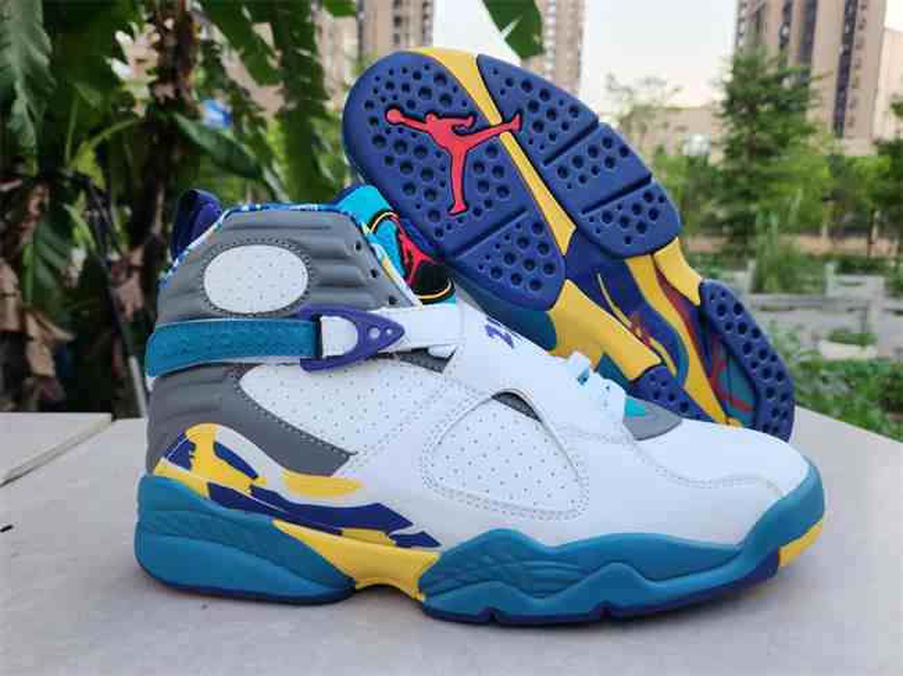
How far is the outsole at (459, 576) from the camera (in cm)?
26.8
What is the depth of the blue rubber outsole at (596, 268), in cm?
38.1
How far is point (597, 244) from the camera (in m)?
0.327
